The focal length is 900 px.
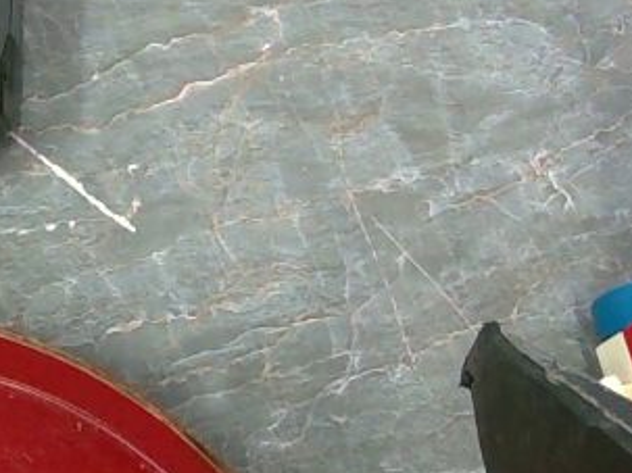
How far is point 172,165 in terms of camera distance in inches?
12.18

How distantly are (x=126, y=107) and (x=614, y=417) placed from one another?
0.243 meters

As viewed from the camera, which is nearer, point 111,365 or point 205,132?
point 111,365

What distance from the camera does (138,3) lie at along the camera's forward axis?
33.4 centimetres

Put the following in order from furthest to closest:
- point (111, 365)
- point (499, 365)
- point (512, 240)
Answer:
point (512, 240), point (111, 365), point (499, 365)

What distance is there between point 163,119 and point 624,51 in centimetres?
17.4

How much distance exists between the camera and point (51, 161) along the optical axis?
305 mm

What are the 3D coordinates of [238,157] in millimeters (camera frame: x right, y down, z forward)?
(-28, -28, 314)

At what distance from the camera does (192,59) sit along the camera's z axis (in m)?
0.328

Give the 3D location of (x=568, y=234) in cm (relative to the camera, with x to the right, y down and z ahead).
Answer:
(8.5, -0.1, 31.8)

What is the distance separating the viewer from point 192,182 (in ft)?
1.010

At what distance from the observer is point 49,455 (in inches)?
10.31

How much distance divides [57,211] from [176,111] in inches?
2.19

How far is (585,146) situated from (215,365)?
0.505 ft

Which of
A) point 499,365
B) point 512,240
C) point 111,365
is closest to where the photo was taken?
point 499,365

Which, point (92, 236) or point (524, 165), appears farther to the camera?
point (524, 165)

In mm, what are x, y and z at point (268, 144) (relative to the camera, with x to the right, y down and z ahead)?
(-18, -32, 317)

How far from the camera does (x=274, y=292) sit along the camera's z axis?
296mm

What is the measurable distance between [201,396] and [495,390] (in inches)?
6.06

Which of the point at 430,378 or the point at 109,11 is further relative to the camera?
the point at 109,11

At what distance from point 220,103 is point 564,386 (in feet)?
0.737

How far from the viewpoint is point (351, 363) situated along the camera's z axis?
0.950ft

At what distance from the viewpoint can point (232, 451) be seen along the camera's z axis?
0.274 m
